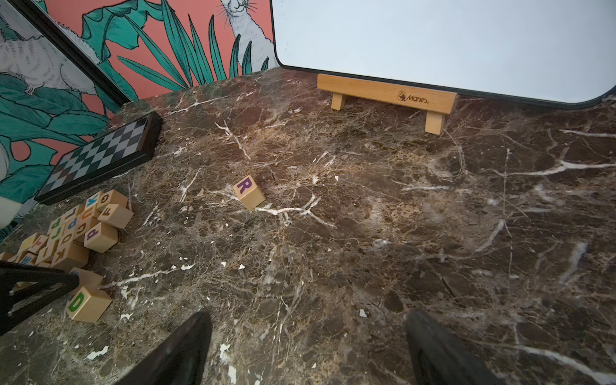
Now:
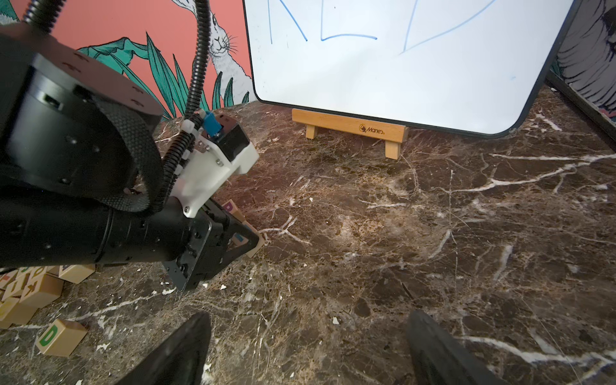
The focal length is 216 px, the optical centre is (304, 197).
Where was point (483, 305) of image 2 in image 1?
[545, 311]
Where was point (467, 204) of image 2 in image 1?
[528, 191]
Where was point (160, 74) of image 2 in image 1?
[176, 38]
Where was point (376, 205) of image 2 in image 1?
[412, 187]
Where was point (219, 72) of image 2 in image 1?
[237, 35]
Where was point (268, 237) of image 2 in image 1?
[289, 217]
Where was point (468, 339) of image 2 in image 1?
[524, 349]
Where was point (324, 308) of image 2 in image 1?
[350, 298]
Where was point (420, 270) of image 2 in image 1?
[464, 264]
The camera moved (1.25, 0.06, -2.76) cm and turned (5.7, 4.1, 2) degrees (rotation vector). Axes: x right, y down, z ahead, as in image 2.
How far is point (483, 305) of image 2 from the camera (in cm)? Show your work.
In image 1: (545, 311)
Lens distortion: small, but non-square pixels can throw off triangulation
Depth ≈ 20.0 cm
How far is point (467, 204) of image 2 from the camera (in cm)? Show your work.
In image 1: (528, 191)
Lens distortion: small
With the camera's turn undone = (528, 191) rotated by (-5.7, -4.1, -2) degrees = (498, 205)
Disparity in x = 498 - 467 = 31 px
Pixels from centre = 498 - 304 = 194 px
Depth = (focal length · move right - pixels from centre · move ahead) / disparity = (216 · 1.25 - 194 · (-2.76)) / 31 = (270 - (-535.44)) / 31 = 805.44 / 31 = 26.0 cm
